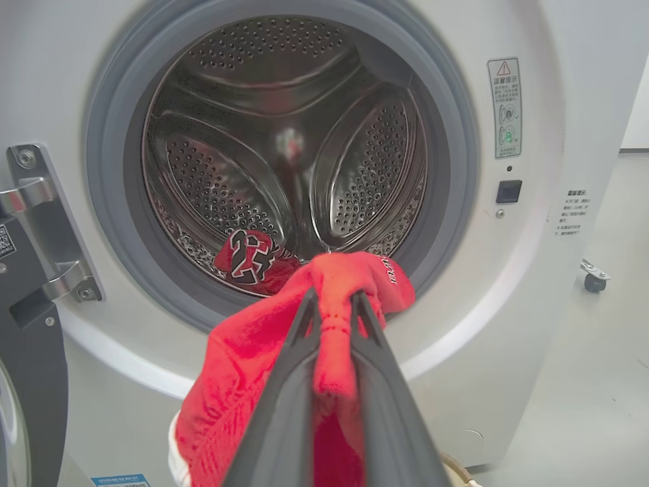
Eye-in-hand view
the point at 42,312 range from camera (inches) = 9
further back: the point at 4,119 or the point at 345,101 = point at 345,101
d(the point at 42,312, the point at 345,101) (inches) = 18
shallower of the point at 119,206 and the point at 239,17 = point at 239,17
